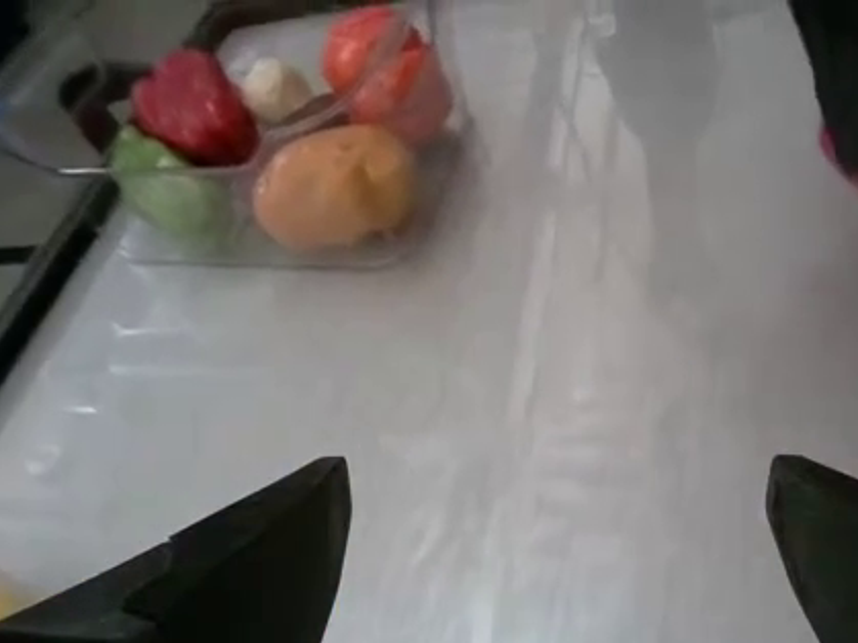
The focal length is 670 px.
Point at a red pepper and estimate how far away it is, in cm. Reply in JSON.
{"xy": [189, 105], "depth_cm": 40.6}
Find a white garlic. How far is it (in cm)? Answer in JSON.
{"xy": [275, 89], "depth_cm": 42.2}
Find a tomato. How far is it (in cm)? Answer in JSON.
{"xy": [402, 101], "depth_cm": 36.0}
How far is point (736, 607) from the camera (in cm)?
24.1
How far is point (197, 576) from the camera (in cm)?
6.6
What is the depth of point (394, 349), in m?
0.34
